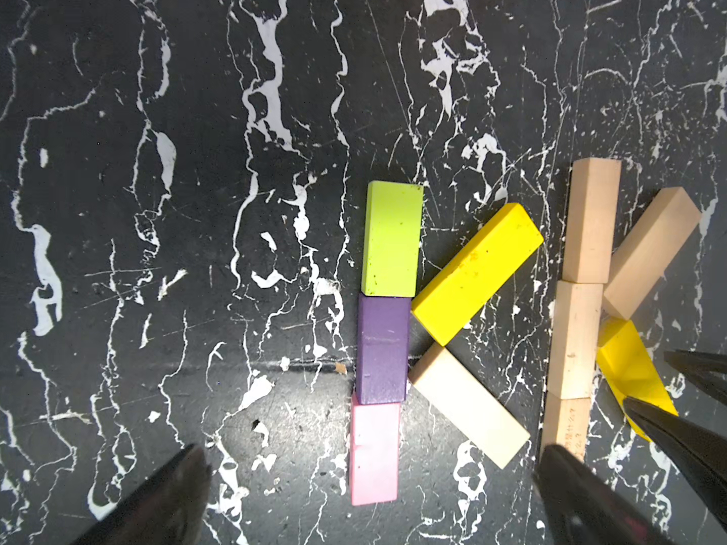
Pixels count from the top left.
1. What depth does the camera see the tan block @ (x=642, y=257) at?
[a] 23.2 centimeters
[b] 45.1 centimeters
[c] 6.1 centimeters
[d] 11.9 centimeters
a
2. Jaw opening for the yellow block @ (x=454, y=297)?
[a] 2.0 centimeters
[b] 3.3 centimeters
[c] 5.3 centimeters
b
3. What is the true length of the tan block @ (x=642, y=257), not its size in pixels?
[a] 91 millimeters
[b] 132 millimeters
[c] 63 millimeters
a
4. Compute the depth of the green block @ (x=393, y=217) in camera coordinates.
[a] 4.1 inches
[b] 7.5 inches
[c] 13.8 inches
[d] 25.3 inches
b
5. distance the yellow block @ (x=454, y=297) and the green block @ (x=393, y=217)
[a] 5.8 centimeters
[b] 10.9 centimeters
a
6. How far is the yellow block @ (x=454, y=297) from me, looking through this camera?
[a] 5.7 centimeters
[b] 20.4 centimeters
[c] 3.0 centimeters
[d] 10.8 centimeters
b
